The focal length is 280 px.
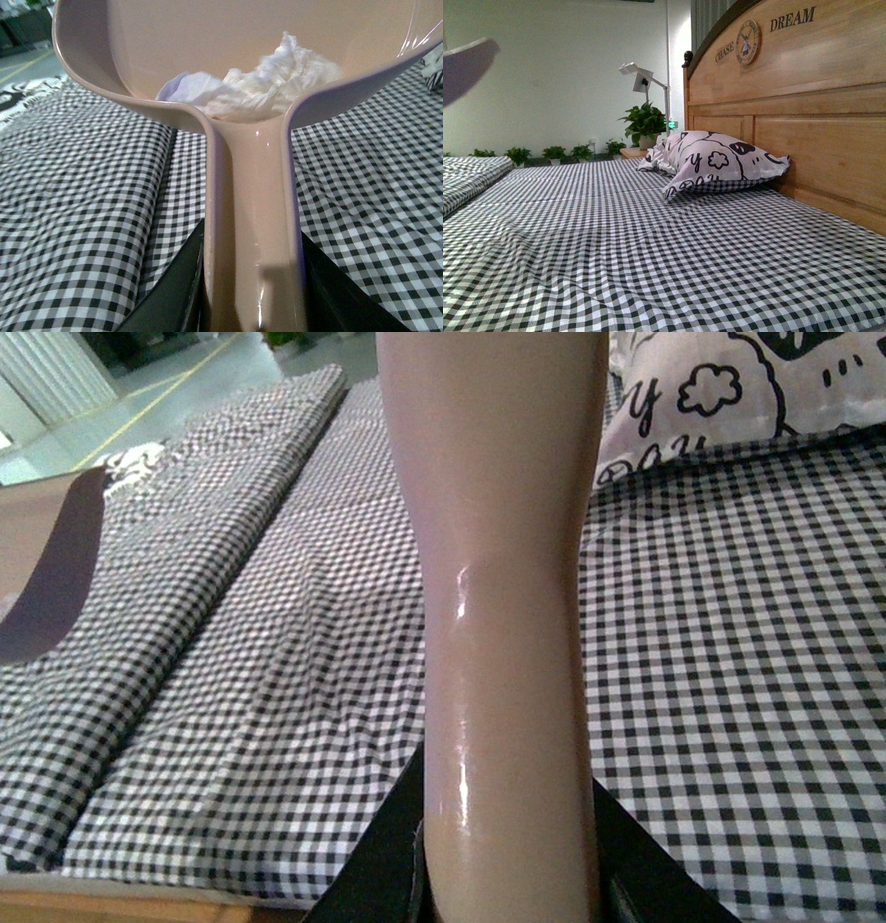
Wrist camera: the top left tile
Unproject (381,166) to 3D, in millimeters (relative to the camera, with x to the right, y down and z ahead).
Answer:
(285, -6, 490)

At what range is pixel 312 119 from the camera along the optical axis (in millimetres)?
112

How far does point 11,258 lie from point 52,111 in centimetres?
55.9

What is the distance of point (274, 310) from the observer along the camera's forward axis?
77 millimetres

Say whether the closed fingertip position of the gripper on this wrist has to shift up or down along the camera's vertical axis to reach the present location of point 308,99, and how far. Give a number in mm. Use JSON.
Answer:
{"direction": "up", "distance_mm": 45}

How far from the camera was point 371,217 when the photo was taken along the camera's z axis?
0.41 meters

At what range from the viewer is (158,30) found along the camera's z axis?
0.20 meters

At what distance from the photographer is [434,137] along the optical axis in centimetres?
52.2

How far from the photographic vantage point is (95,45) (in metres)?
0.18

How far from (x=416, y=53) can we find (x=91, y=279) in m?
0.38

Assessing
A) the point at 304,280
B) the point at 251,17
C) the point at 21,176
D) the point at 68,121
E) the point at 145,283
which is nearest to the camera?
the point at 304,280

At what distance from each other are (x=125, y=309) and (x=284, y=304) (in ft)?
1.05

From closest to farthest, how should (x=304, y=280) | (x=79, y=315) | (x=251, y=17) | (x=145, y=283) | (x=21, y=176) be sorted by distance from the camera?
(x=304, y=280) < (x=251, y=17) < (x=79, y=315) < (x=145, y=283) < (x=21, y=176)

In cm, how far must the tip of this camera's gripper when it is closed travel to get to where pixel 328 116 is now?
5.8

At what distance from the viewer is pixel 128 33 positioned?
0.20m

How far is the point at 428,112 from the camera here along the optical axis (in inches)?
23.26

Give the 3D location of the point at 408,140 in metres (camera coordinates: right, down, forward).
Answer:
(0.363, -0.058, 0.533)

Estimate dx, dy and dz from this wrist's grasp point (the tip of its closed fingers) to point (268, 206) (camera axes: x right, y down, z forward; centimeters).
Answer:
(0.7, -0.9, -1.1)

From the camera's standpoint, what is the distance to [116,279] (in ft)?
1.15

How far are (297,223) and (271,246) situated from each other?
11mm

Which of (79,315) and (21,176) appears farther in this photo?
(21,176)

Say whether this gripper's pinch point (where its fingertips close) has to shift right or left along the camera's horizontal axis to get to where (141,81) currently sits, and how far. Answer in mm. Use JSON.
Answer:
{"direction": "left", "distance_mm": 64}

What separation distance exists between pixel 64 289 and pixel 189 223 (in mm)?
211

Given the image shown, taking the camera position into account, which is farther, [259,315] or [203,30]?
[203,30]

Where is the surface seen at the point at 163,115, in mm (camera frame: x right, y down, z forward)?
(-23, -21, 109)

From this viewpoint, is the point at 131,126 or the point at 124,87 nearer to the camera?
the point at 124,87

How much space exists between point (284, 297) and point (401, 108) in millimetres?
697
